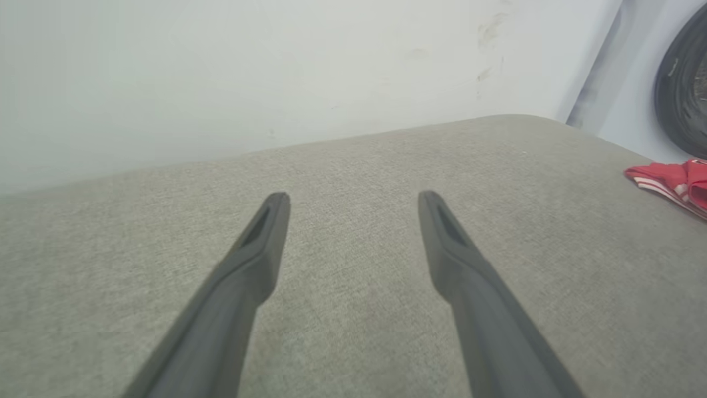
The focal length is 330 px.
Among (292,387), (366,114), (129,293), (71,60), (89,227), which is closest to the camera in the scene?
(292,387)

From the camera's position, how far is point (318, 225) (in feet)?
0.747

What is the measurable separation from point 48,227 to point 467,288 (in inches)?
10.36

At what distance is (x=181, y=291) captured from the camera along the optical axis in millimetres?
176

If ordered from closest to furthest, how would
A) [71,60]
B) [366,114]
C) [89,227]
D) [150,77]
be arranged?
[89,227], [71,60], [150,77], [366,114]

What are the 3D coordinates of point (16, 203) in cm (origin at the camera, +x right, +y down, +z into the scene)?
(-24.6, 0.3, 23.7)

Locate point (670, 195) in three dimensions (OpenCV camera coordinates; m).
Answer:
(0.330, -0.002, 0.315)

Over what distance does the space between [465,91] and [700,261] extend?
0.528 m

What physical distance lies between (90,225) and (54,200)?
56mm

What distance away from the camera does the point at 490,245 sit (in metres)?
0.224

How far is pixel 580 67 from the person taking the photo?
0.867 metres

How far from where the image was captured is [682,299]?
0.202 meters

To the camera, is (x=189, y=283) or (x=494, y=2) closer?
(x=189, y=283)

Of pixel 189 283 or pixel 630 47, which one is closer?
pixel 189 283

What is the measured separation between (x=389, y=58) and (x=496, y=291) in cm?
54.1

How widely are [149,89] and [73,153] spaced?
0.114 meters

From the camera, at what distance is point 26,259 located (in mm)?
187

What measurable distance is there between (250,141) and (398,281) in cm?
37.3

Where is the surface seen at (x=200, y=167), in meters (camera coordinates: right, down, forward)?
(-0.138, -0.029, 0.298)

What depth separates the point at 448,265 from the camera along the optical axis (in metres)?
0.079

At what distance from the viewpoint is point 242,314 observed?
0.234ft

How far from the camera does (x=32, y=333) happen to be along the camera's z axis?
0.492 ft

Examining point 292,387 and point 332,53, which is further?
point 332,53
